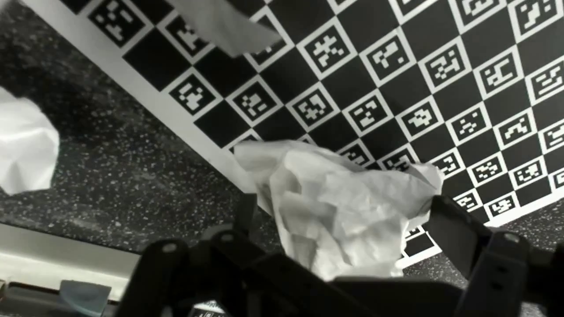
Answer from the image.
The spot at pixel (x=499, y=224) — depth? The camera is separated from the spot at pixel (x=499, y=224) by 0.221 m.
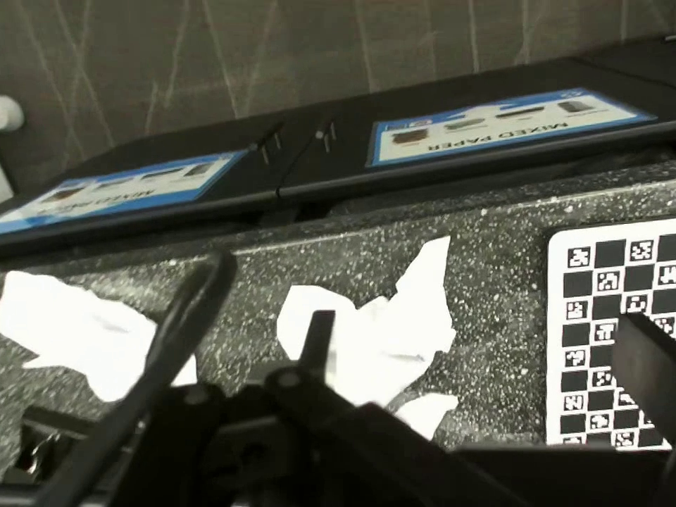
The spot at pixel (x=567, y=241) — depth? The camera is separated from the spot at pixel (x=567, y=241) by 0.323 m.
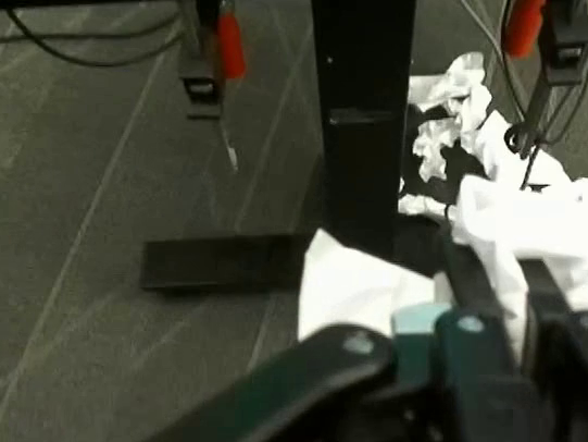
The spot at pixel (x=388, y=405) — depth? The camera is separated from the spot at pixel (x=388, y=405) by 0.121 m.
